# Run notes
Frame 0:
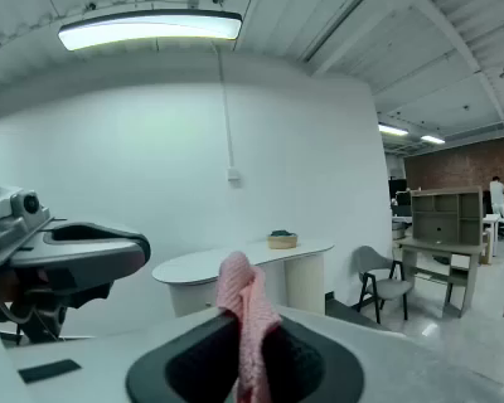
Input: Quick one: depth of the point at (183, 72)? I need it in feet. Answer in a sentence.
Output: The z-distance from the camera to the point at (183, 72) is 4.9 ft.
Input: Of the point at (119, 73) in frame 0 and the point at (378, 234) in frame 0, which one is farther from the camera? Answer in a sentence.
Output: Measured from the camera, the farther of the point at (378, 234) in frame 0 and the point at (119, 73) in frame 0 is the point at (378, 234) in frame 0.
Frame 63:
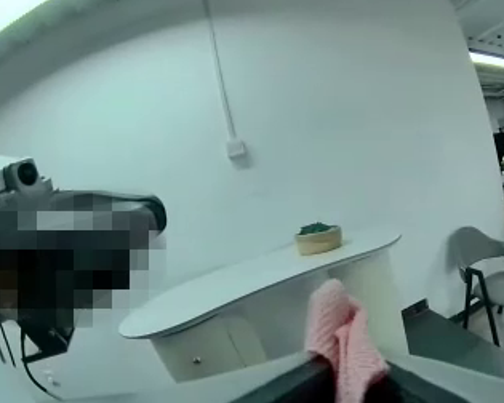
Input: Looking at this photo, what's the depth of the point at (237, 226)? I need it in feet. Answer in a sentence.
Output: In this image, the depth of the point at (237, 226) is roughly 4.4 ft.
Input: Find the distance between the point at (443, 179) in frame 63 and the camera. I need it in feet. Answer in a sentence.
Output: Looking through the camera, the point at (443, 179) in frame 63 is about 4.2 ft away.
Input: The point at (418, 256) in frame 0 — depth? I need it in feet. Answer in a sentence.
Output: The point at (418, 256) in frame 0 sits 10.0 ft from the camera.
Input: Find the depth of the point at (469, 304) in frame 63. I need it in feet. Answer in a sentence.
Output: The photo places the point at (469, 304) in frame 63 at a depth of 3.3 ft.
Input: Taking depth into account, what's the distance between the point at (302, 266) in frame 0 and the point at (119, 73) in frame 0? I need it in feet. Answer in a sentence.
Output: The point at (302, 266) in frame 0 and the point at (119, 73) in frame 0 are 7.2 ft apart.
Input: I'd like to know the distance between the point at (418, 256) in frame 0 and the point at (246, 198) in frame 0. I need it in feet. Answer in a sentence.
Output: Measured in 3D, the distance from the point at (418, 256) in frame 0 to the point at (246, 198) in frame 0 is 12.8 ft.
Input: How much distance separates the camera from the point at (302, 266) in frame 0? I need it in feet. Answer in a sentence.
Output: The point at (302, 266) in frame 0 is at a depth of 3.9 ft.
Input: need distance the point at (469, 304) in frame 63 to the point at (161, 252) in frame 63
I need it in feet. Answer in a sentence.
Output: The distance of the point at (469, 304) in frame 63 from the point at (161, 252) in frame 63 is about 6.2 ft.
